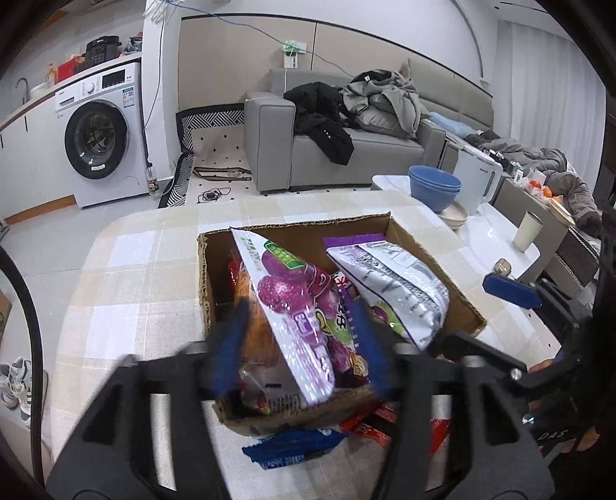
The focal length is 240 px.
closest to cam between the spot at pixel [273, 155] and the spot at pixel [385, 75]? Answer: the spot at pixel [273, 155]
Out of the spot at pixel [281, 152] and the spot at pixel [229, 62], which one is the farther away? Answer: the spot at pixel [229, 62]
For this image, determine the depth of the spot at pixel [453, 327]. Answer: about 0.23 m
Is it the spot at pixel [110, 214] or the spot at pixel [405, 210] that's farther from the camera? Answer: the spot at pixel [110, 214]
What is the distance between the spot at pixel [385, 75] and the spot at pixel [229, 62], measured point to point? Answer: about 1.46 m
